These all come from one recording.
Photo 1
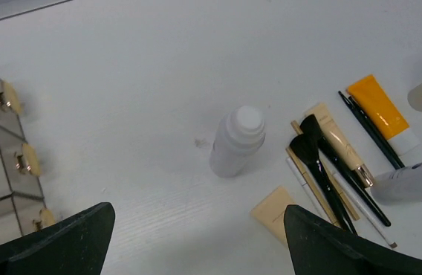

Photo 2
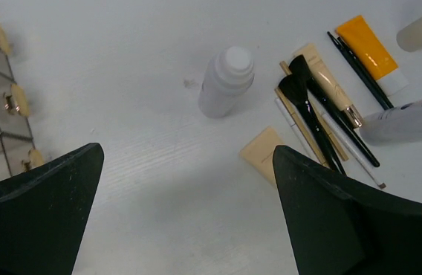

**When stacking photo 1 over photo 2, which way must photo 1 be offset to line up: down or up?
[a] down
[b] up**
b

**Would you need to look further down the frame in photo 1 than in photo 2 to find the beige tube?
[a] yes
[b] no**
a

